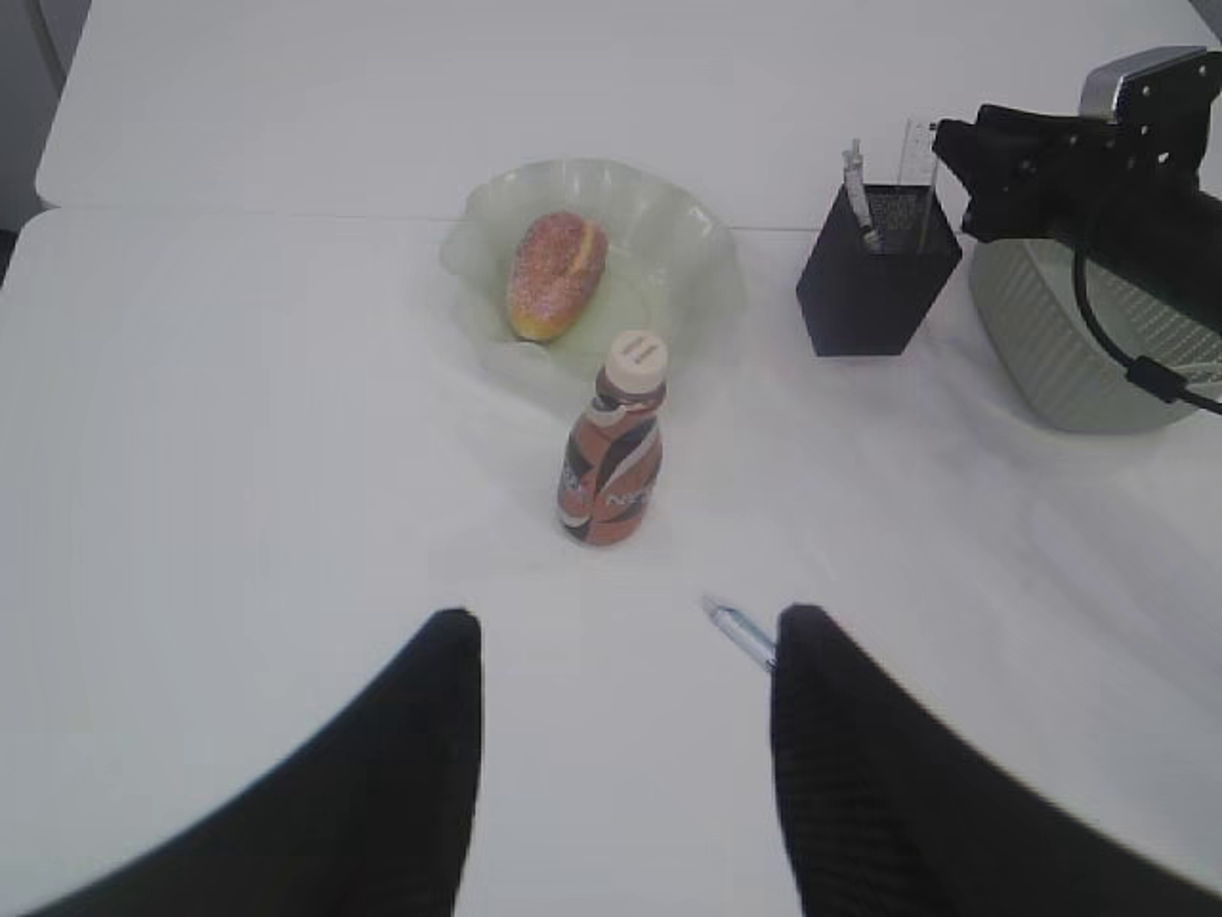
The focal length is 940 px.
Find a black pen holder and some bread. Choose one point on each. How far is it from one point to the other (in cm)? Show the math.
Black pen holder: at (863, 297), depth: about 66.6 cm
Bread: at (562, 253), depth: about 65.9 cm
Difference in the image plane: about 21.5 cm
Depth difference = 66.6 - 65.9 = 0.7 cm
Distance = sqrt(difference in the image plane^2 + depth difference^2) = sqrt(21.5^2 + 0.7^2) = 21.5 cm
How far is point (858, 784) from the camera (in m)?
0.086
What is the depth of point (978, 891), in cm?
6.3
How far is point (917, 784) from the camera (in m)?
0.079
